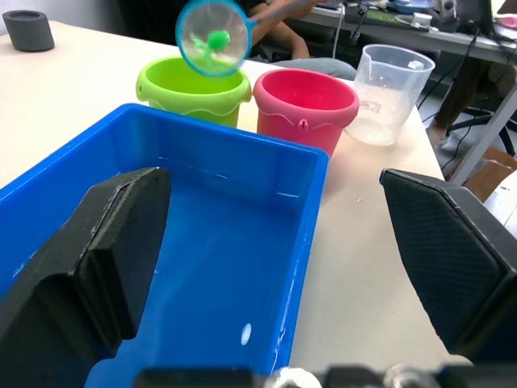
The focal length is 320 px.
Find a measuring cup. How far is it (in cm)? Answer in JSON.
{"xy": [388, 94], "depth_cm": 40.6}
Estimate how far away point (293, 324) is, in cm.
15.7
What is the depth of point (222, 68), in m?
0.325
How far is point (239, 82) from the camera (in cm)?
34.6
